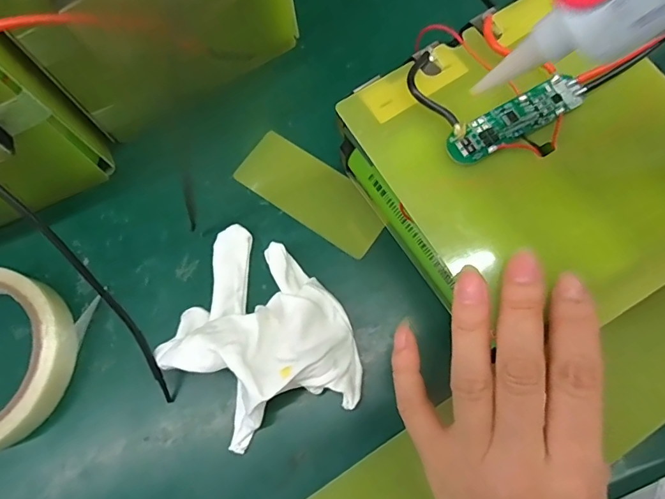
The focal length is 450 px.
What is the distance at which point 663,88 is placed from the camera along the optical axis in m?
0.20

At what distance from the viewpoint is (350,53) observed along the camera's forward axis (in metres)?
0.31

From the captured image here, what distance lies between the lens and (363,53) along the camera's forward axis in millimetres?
308

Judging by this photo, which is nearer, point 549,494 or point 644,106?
point 549,494

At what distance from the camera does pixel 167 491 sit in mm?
238

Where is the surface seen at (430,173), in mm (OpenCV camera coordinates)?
(43, -33, 200)

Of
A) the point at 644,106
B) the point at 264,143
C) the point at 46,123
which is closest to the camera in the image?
the point at 644,106

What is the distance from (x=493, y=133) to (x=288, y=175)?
5.15 inches

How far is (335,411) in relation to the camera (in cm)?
24.5

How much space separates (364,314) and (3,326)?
0.706 feet

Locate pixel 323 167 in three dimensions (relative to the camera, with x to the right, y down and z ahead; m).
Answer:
(-0.005, -0.051, 0.284)

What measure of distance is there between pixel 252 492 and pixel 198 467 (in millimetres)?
32

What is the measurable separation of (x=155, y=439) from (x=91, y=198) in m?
0.15

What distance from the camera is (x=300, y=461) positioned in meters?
0.23

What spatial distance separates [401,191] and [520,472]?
0.386 feet

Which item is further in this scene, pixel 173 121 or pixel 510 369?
pixel 173 121

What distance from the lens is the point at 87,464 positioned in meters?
0.25

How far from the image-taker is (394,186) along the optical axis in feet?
0.66

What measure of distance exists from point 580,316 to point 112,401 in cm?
23.8

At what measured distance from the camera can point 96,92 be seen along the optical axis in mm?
256

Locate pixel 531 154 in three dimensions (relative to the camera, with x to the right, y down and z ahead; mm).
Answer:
(87, -41, 198)

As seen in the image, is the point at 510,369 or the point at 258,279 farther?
the point at 258,279

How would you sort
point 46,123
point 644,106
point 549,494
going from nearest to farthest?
1. point 549,494
2. point 644,106
3. point 46,123
